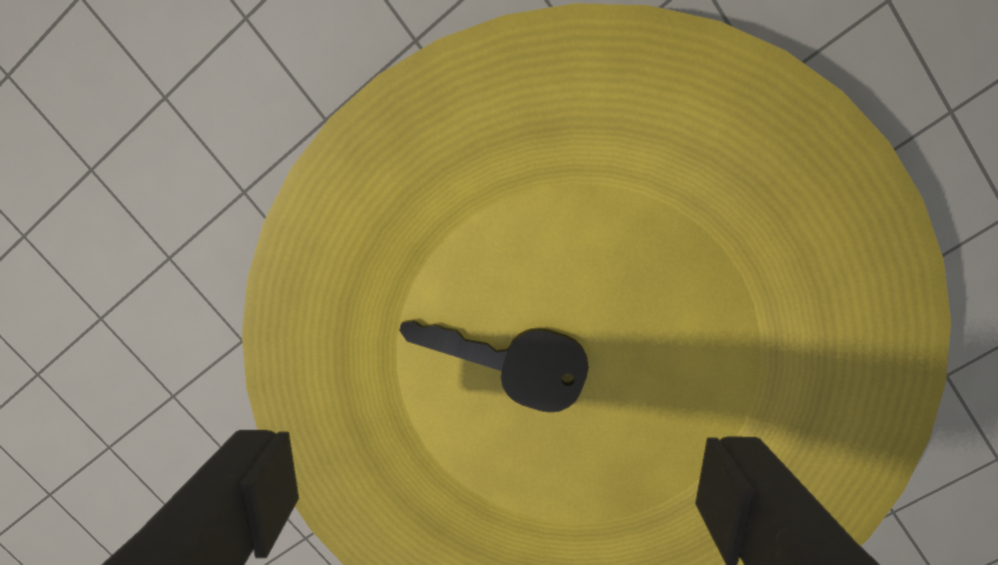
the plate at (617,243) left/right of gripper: right
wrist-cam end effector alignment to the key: right by 6 millimeters, up by 1 millimeter
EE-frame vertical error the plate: up by 36 millimeters
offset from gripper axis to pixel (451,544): left by 15 millimeters, down by 59 millimeters
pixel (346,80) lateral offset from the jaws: left by 42 millimeters
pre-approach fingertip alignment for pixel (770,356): right by 77 millimeters, up by 5 millimeters
